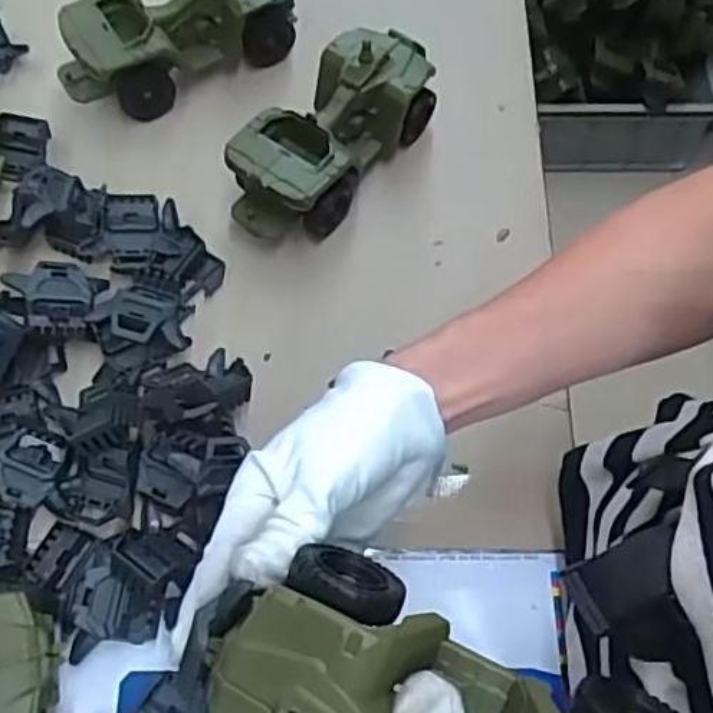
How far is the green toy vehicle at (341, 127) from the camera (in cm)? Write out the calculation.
Edge pixels: (240, 227), (422, 46)
Real span ≈ 19.2 cm
Span in pixels = sqrt((422 - 240)^2 + (227 - 46)^2) = 257 px
Focal length ≈ 810 px
Distance from the camera = focal length * real span / span in pixels = 810 * 19.2 / 257 = 60.5 cm
